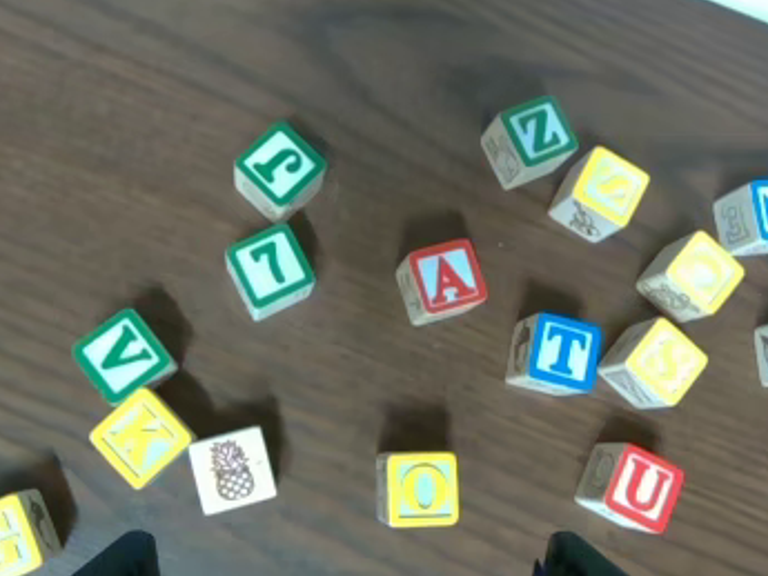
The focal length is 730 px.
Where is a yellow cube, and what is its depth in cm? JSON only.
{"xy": [415, 472], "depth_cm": 30.3}
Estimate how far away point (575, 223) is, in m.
0.356
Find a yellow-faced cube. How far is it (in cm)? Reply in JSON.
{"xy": [143, 437], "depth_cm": 29.2}
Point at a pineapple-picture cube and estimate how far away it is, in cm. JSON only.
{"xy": [228, 459], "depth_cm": 29.4}
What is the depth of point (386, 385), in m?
0.338
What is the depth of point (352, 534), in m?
0.325
